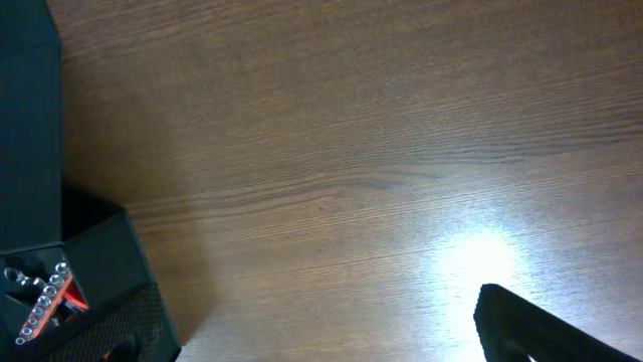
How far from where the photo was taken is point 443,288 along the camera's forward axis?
1.126 feet

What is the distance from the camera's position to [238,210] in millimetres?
328

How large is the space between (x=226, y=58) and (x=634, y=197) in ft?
1.318

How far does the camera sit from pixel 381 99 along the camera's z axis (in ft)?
0.958

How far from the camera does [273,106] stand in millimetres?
298

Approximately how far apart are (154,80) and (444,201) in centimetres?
29.5

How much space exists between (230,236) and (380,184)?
0.161 metres

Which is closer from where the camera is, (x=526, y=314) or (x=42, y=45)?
(x=526, y=314)

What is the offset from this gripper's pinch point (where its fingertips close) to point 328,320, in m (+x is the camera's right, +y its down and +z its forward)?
(0.011, 0.121, 0.266)

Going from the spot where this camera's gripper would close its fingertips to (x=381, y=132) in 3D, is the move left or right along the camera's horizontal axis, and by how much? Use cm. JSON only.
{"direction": "right", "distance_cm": 5.8}

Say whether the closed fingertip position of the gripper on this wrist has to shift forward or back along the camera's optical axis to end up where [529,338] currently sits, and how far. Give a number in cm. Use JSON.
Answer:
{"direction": "back", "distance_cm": 2.4}

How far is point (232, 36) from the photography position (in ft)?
0.929

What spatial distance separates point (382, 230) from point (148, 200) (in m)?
0.239

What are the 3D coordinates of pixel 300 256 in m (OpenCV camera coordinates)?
(-0.018, 0.080, 0.340)

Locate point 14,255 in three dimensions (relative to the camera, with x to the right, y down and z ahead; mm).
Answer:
(-334, 83, 355)

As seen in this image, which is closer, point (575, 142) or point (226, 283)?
point (575, 142)

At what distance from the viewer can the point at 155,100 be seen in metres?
0.301

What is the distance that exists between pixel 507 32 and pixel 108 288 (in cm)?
42.1

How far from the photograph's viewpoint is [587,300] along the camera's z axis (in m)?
0.340

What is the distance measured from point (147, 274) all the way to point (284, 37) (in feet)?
0.928

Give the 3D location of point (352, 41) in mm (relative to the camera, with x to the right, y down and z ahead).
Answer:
(29, -119, 280)

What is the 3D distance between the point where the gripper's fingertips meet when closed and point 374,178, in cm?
22.7

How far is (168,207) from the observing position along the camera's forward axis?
33.1cm

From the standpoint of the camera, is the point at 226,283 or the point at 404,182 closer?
the point at 404,182

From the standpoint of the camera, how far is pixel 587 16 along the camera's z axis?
26.6cm
